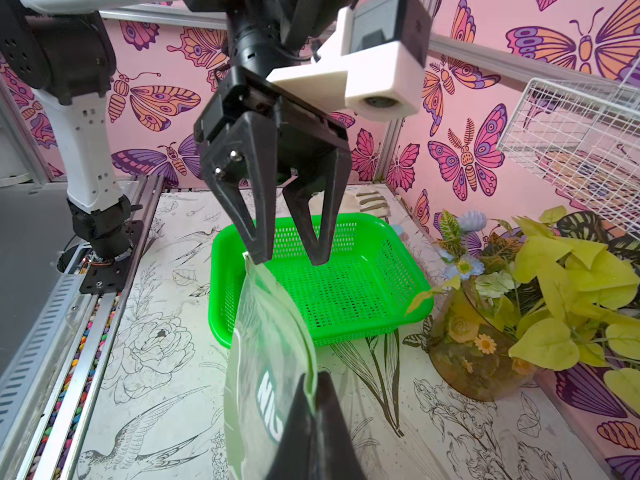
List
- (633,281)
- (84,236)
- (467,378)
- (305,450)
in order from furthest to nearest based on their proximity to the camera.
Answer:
1. (84,236)
2. (467,378)
3. (633,281)
4. (305,450)

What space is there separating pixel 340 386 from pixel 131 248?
51.3 centimetres

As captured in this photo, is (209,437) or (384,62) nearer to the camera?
(384,62)

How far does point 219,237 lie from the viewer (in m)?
0.51

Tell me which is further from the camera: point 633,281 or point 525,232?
point 525,232

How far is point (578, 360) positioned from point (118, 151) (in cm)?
102.0

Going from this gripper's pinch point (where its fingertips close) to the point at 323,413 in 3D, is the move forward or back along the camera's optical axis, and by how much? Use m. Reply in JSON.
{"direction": "back", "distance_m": 0.021}

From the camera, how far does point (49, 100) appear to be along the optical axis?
1.082 feet

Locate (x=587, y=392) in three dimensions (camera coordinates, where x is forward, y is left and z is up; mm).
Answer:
(449, -432, -229)

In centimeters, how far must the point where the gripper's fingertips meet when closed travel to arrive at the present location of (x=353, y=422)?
37.9

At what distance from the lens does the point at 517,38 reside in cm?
51.1

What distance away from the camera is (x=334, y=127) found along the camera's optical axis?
0.20 m

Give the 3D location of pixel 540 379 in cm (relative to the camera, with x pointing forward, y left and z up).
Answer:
(50.5, -40.1, -23.6)

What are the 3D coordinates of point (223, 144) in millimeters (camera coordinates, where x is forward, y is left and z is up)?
(167, 61, 56)

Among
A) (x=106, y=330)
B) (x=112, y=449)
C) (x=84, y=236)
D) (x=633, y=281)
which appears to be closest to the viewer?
(x=633, y=281)

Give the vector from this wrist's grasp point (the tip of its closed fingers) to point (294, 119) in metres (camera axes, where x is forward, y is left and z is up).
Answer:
(0.076, 0.015, 0.121)

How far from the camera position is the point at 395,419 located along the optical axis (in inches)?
16.52

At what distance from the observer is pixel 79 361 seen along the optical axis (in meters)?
0.42

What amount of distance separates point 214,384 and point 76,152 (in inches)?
15.20

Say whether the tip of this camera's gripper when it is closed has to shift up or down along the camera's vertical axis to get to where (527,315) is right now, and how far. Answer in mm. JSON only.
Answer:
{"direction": "down", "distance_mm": 39}

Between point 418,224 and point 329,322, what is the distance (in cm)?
44.0

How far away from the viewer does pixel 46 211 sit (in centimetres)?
64.4

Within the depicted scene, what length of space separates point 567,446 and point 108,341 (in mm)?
744

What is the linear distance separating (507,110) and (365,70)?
1.868 feet

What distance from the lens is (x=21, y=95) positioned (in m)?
0.61

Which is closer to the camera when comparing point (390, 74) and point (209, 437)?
point (390, 74)

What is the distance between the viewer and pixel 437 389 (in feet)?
1.50
